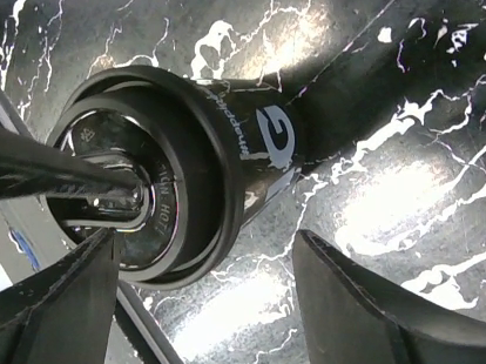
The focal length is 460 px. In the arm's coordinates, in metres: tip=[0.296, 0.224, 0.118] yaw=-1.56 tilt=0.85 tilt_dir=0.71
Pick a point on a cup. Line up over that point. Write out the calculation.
Cup: pixel (230, 144)
Where the gripper would land: (231, 225)
Gap right in the image ≈ -0.005 m
Gap up in the image ≈ 0.027 m
Image right, in the arm's axes = (cos(yaw), sin(yaw)) = (cos(-1.56), sin(-1.56)) = (0.011, -1.000)
Image up, in the arm's axes = (-sin(yaw), cos(yaw)) = (1.000, 0.011)
Move = gap right * image right + gap up * image up = -0.005 * (0.011, -1.000) + 0.027 * (1.000, 0.011) = (0.027, 0.005) m
New position = tip + move = (0.296, 0.224) + (0.027, 0.005) = (0.323, 0.229) m
Distance to move = sqrt(0.027^2 + 0.005^2) = 0.027 m
Lined up before the move (within 0.02 m)? 0.027 >= 0.02, so no
